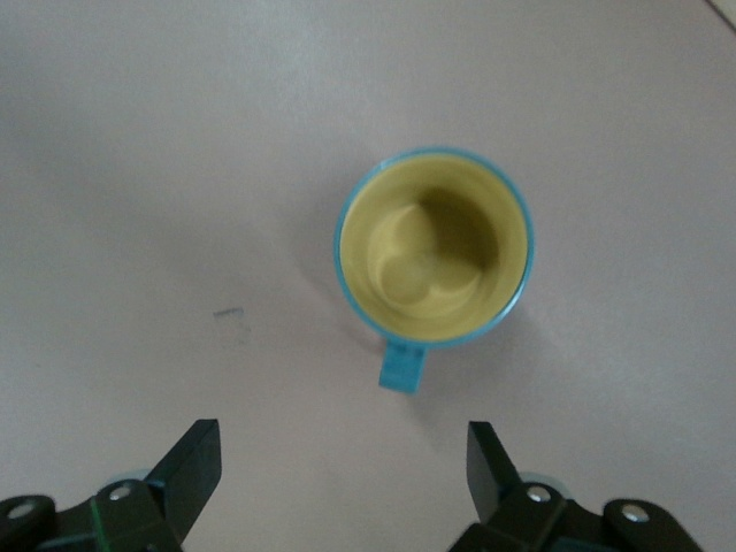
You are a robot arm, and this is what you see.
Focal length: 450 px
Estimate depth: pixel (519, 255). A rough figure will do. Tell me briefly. Pixel (519, 255) sits 19 cm from the camera.
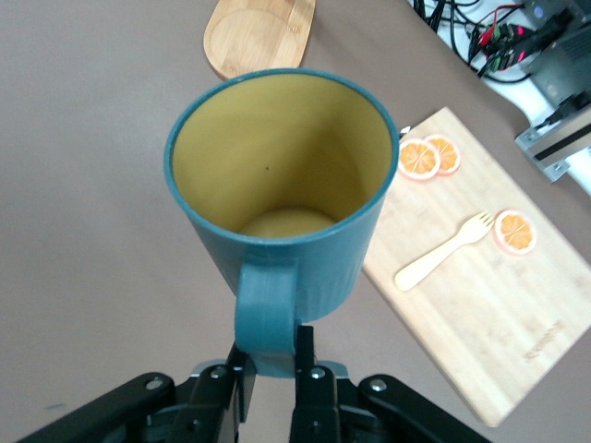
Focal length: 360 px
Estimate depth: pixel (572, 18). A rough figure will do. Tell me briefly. Pixel (572, 18) sits 54 cm from the camera.
